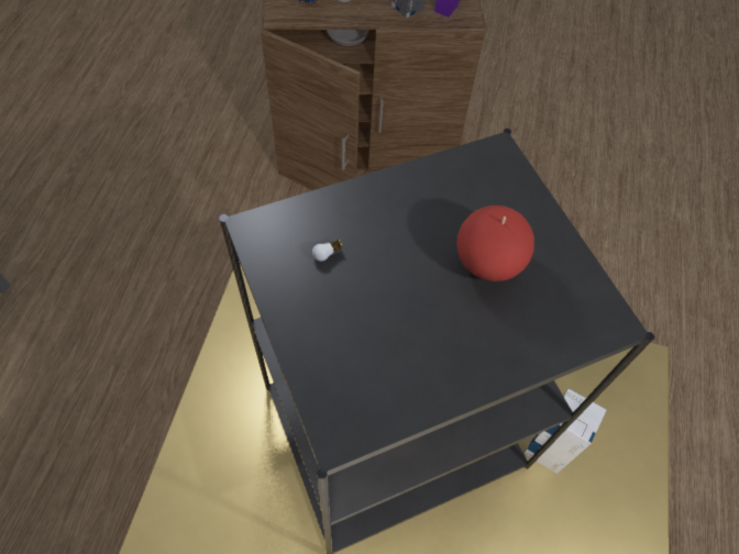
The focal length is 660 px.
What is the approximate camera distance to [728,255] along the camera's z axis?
2469 millimetres

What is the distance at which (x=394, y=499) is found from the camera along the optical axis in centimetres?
111.9

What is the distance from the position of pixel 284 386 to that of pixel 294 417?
0.048m

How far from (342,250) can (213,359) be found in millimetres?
605

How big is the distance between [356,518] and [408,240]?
57.0 cm

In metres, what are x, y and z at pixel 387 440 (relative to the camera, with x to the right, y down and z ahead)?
(0.018, 0.158, 0.636)

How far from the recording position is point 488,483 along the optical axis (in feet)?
3.771

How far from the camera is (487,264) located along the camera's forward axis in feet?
2.232

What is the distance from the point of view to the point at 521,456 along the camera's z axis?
1164mm

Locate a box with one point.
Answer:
(570, 438)

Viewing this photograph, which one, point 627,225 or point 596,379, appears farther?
point 627,225

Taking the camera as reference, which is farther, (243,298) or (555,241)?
(243,298)

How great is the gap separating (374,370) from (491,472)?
1.889 ft

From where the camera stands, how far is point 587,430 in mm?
1017

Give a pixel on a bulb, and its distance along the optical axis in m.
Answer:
(326, 250), 0.724 m

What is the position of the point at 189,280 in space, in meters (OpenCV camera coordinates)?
(-0.635, 0.014, 2.326)

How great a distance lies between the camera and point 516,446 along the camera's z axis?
46.19 inches

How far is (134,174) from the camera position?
2556mm
